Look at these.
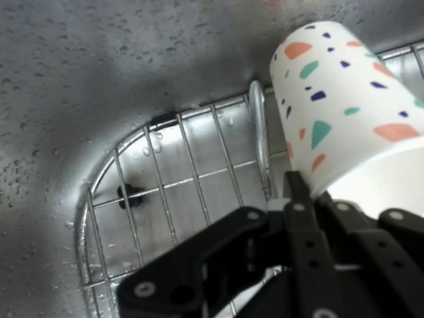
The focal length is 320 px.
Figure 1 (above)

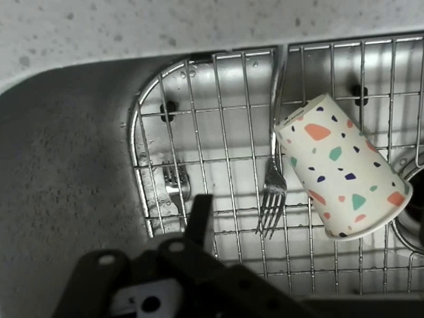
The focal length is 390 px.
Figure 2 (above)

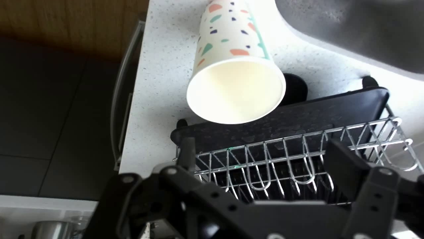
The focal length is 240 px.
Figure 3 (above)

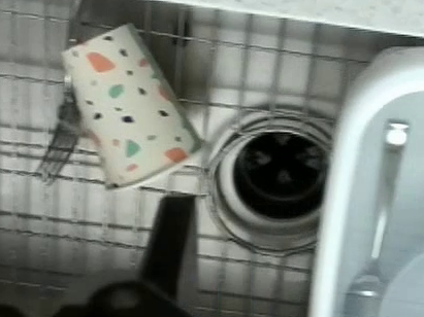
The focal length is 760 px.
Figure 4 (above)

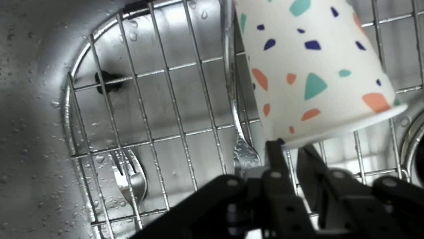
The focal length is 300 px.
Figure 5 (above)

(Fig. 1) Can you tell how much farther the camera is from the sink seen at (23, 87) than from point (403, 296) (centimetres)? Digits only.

11.2

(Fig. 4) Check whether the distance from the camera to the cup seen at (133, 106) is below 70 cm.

Yes.

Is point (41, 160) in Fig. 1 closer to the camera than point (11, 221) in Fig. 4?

Yes.

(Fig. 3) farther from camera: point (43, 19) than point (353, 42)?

Yes.

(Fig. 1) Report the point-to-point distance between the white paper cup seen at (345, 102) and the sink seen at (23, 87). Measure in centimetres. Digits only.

16.7

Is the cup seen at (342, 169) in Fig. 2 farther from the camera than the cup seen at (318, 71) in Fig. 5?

Yes.

